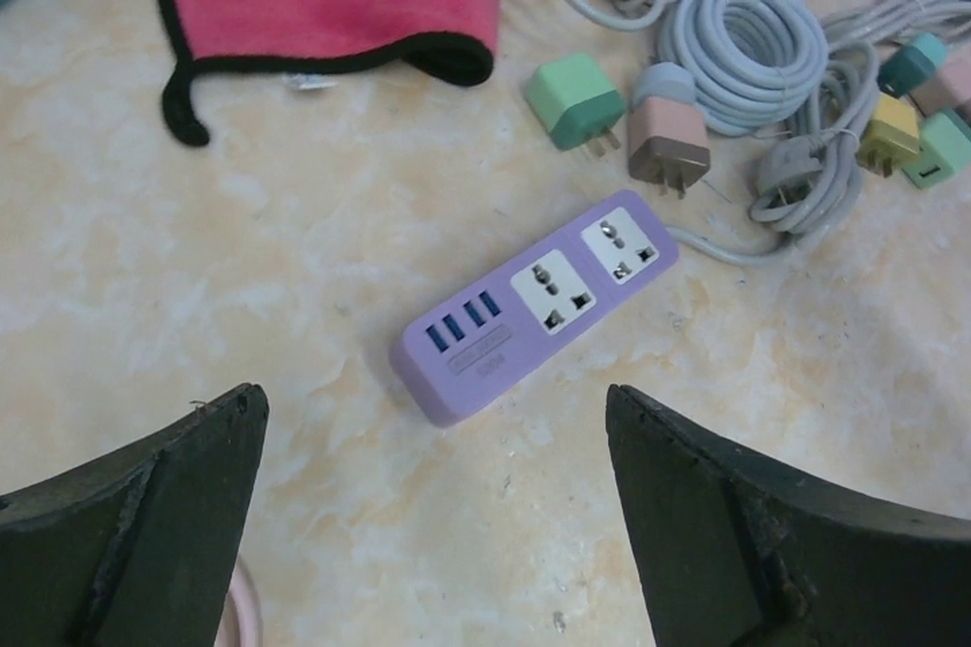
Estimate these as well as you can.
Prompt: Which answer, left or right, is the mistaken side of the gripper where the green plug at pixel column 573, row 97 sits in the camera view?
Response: Left

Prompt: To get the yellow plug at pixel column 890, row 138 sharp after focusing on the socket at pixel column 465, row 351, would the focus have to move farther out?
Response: Yes

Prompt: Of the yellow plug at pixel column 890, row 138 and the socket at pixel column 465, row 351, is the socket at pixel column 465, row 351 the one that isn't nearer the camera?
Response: No

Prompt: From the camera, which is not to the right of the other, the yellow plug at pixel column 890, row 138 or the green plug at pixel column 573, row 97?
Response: The green plug

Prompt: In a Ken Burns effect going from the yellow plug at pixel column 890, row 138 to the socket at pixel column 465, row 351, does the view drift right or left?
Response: Left

